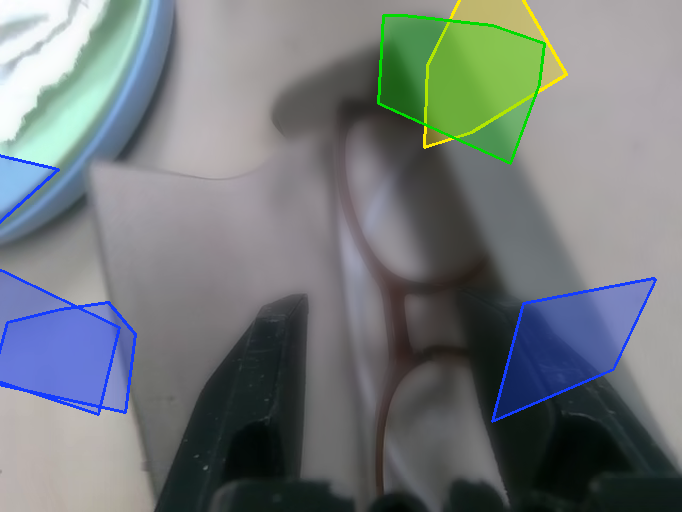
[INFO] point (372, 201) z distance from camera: 0.138 meters.
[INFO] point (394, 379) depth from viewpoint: 0.118 meters.
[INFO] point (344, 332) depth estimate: 0.134 meters.
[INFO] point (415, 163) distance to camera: 0.138 meters.
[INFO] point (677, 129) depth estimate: 0.118 meters.
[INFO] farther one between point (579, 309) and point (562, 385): Point (579, 309).
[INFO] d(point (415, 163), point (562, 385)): 0.089 meters.
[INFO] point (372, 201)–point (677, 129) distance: 0.090 meters.
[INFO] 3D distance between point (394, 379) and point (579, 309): 0.051 meters.
